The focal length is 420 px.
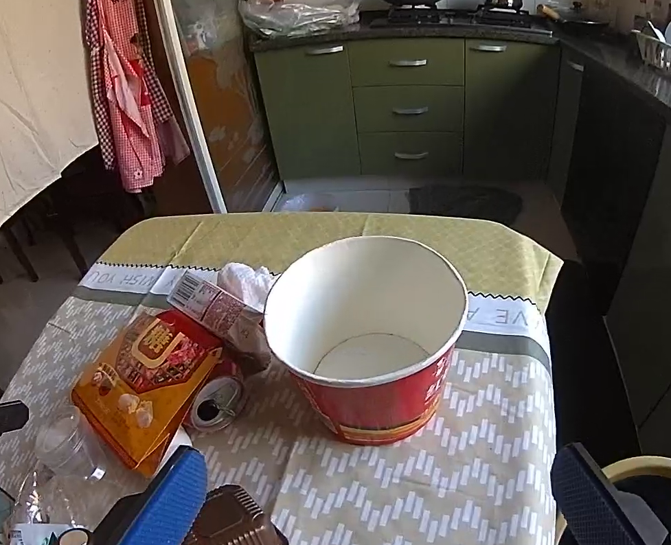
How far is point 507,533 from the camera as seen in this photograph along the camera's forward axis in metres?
0.231

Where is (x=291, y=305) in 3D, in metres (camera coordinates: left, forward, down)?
(0.032, 0.306, 0.023)

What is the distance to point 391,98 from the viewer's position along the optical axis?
5.663 ft

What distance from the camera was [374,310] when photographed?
1.190ft

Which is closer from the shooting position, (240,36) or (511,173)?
(240,36)

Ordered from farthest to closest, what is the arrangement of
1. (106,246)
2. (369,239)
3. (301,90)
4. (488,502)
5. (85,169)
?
(106,246), (301,90), (85,169), (369,239), (488,502)

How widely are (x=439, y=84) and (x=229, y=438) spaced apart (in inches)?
66.76

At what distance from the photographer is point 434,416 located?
31.6 cm

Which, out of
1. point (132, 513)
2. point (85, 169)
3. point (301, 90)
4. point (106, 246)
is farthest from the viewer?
point (106, 246)

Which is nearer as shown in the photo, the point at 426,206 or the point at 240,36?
the point at 240,36

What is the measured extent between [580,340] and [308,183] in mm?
1458

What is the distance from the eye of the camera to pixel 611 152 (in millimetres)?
1054

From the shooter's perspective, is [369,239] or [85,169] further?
[85,169]

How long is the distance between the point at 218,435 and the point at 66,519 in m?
0.154

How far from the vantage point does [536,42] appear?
4.624ft

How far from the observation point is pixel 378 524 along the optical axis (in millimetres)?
256

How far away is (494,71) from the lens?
5.054 ft

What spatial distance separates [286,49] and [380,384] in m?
1.774

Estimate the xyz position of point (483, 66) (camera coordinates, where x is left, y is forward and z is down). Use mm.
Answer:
(-584, 1539, -877)

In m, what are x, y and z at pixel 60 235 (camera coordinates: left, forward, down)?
(1.312, 1.713, -0.227)

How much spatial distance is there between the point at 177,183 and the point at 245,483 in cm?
141.7

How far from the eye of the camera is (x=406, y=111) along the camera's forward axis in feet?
5.755

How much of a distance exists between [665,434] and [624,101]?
0.889 meters
